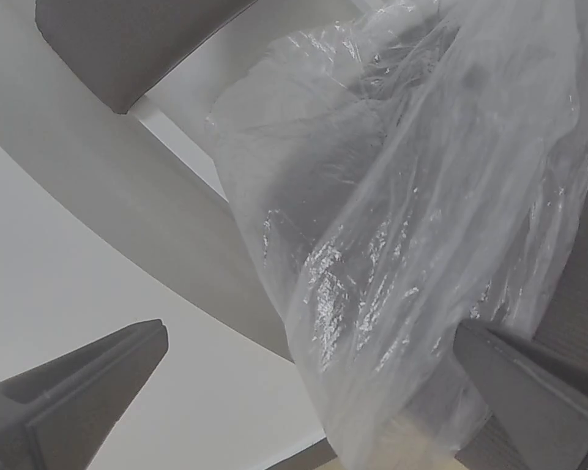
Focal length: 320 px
Between pixel (24,166) and pixel (153,202), which is further from where the shot was taken?
a. pixel (153,202)
b. pixel (24,166)
a
Between pixel (238,393) and pixel (123,93), which is further from where the shot was taken?
a. pixel (238,393)
b. pixel (123,93)
a
Between pixel (98,281) and pixel (240,331), which is further from where the shot was taken?
a. pixel (240,331)
b. pixel (98,281)
a
how far away is pixel (166,64) from the camera in this shot
a. 29.5 cm
b. 20.3 cm
c. 14.0 cm
d. 9.6 cm
a
What's the as-the-crow-flies distance from pixel (153,202) to pixel (24,166)?
a. 5.1 cm
b. 2.7 cm
c. 17.6 cm
d. 9.4 cm
c
